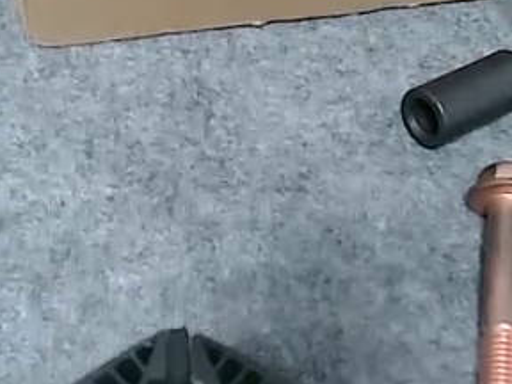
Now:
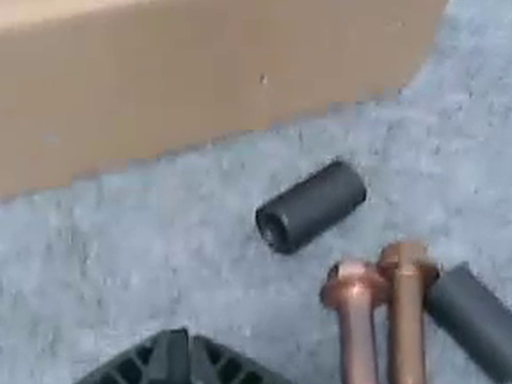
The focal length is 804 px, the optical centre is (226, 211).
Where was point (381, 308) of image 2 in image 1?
out of view
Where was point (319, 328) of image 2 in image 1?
[459, 231]
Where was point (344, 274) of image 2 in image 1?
[501, 176]
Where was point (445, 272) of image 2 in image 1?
out of view
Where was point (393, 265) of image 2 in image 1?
out of view
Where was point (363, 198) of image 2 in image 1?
out of view
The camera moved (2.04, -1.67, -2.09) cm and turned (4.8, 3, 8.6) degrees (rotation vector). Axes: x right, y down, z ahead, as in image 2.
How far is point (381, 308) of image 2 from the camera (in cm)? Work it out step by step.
In image 1: out of view, so can't triangulate
Depth ≈ 20.8 cm
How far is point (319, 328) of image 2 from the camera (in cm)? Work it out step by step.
In image 1: (459, 231)
Lens distortion: small
Corrected for the turn = (459, 231) rotated by (-4.8, -3, -8.6) degrees = (420, 266)
Shift in x = 420 - 319 = 101 px
Pixels from centre = 420 - 226 = 194 px
Depth = (focal length · move right - pixels from centre · move ahead) / shift = (804 · 2.04 - 194 · (-2.09)) / 101 = (1640.16 - (-405.46)) / 101 = 2045.62 / 101 = 20.3 cm
